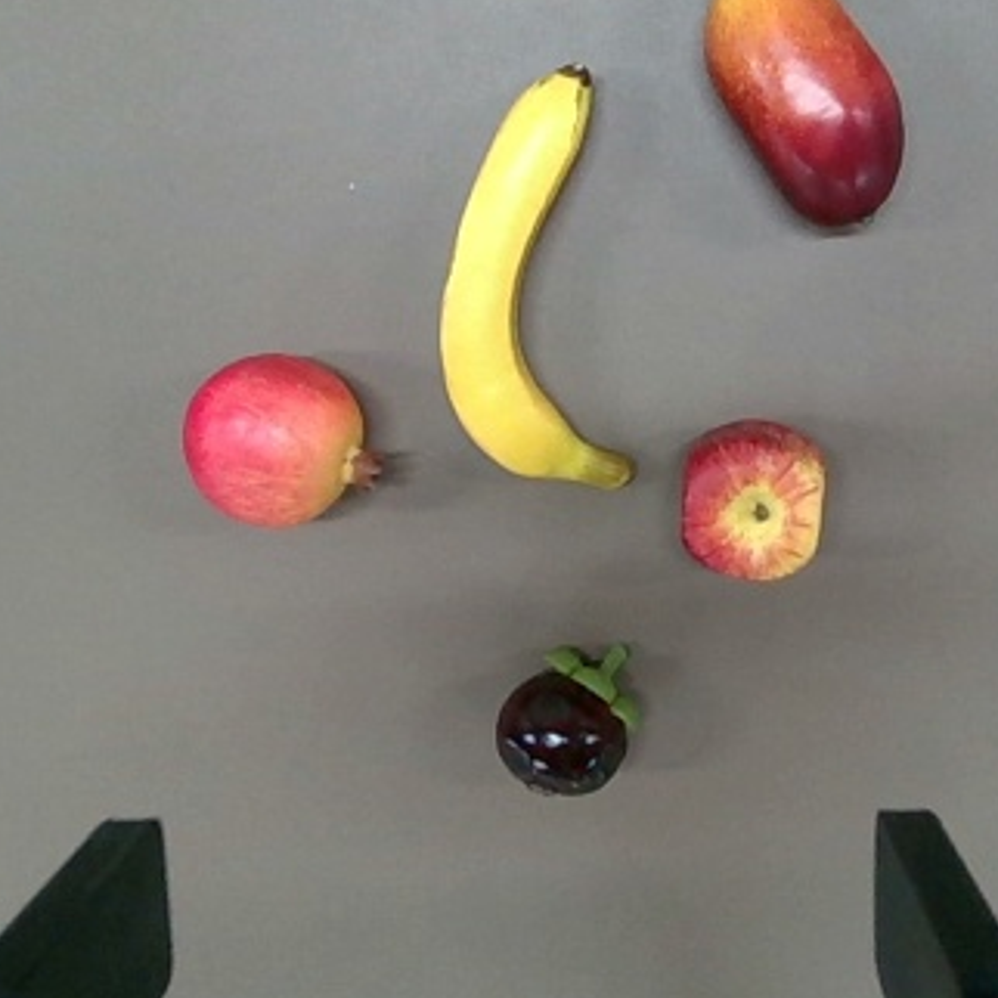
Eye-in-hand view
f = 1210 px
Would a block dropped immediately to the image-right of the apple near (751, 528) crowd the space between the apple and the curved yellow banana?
no
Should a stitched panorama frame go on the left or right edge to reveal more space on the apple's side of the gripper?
right
